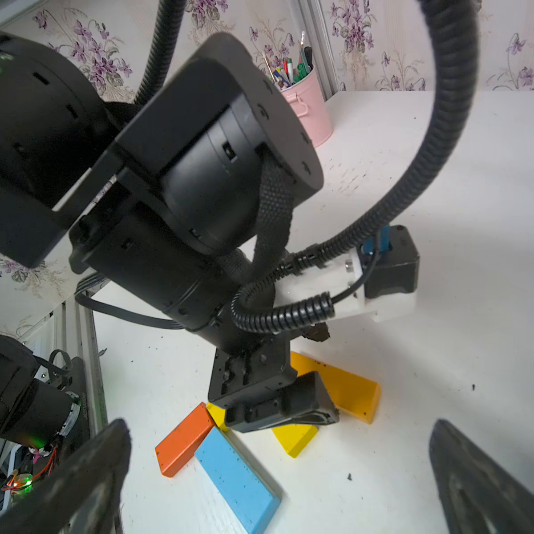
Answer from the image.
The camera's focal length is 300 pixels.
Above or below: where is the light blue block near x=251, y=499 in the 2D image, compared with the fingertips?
below
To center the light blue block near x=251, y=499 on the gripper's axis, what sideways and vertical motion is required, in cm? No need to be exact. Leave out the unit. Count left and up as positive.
[+2, -17]
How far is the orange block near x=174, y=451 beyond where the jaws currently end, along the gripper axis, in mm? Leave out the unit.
119
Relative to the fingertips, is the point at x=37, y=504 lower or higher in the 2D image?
lower
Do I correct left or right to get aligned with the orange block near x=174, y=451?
left
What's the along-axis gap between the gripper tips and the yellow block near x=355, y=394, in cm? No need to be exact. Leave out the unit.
11
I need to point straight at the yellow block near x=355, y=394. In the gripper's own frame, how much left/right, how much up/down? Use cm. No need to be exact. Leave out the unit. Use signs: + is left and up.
[-7, -11]
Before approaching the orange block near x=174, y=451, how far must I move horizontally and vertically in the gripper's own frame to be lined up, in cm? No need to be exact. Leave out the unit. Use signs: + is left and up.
[+10, -19]
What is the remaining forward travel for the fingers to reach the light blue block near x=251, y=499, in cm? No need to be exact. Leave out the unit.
7
